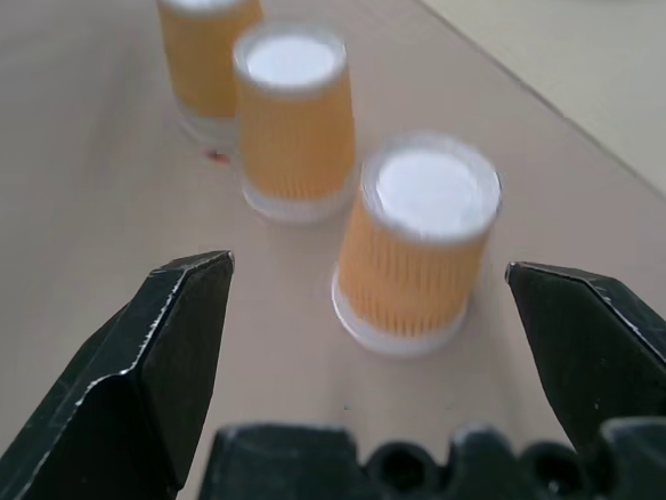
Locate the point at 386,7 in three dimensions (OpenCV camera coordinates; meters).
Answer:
(0.046, -0.209, 0.380)

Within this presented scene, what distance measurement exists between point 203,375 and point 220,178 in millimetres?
206

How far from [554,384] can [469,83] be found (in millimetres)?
289

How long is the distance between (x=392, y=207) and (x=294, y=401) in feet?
0.326

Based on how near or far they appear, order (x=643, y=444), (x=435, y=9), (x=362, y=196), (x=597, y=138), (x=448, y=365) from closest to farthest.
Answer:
(x=643, y=444) → (x=362, y=196) → (x=448, y=365) → (x=597, y=138) → (x=435, y=9)

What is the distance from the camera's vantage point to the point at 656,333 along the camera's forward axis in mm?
64

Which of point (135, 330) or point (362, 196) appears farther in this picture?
point (362, 196)

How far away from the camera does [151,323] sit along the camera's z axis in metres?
0.065

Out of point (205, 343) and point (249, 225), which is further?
point (249, 225)

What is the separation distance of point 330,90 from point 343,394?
138 mm

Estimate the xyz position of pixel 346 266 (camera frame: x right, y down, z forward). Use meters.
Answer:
(0.006, 0.007, 0.204)

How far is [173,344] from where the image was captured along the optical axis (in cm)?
6.7

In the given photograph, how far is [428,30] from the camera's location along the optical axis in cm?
36.3

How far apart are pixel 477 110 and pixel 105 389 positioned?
30.7 centimetres

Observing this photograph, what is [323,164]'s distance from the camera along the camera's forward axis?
235 mm

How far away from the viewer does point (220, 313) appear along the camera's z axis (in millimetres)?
91

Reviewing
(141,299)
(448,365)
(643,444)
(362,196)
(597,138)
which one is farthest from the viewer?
(597,138)

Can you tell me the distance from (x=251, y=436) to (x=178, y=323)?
2.6cm

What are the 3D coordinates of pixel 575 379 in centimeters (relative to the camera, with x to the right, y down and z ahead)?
(4.2, 2.3, 7.7)

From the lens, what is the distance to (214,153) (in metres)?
0.280

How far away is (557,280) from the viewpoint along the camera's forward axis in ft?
0.275

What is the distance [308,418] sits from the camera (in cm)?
19.7

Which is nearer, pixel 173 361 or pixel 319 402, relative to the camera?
pixel 173 361
